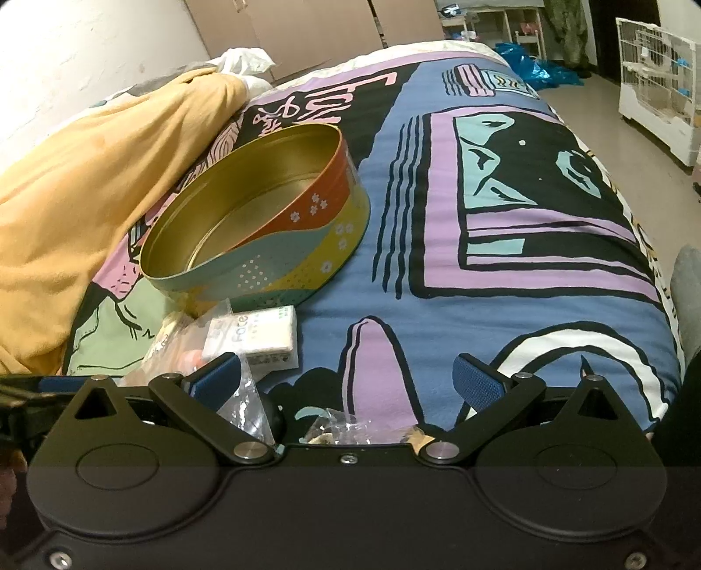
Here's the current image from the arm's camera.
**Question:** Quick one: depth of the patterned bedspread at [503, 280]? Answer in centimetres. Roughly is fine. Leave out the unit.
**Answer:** 23

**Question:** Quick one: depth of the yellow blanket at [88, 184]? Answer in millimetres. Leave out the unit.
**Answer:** 483

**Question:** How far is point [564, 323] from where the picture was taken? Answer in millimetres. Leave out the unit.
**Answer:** 193

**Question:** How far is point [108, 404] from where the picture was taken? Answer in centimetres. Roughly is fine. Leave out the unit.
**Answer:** 6

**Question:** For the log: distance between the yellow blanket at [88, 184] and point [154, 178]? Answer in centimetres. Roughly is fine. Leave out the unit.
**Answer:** 16

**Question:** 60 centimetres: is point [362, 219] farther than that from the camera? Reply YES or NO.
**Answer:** NO.

